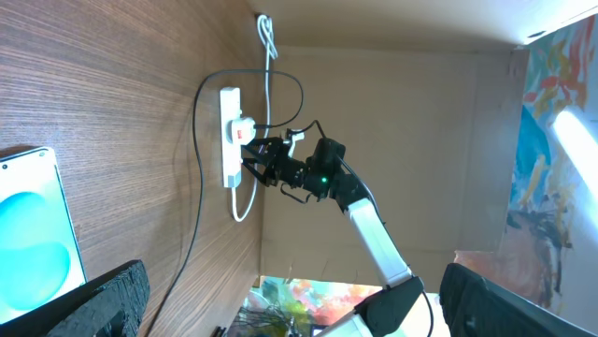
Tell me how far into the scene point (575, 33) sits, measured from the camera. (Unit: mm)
About 2191 millimeters.
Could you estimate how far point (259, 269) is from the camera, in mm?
The depth is 1059 millimeters.
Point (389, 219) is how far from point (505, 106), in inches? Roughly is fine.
It's about 20 inches.
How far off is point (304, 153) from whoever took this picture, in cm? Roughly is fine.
That's 100 centimeters.
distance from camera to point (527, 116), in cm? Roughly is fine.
227 centimeters from the camera.
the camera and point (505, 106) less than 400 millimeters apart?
No
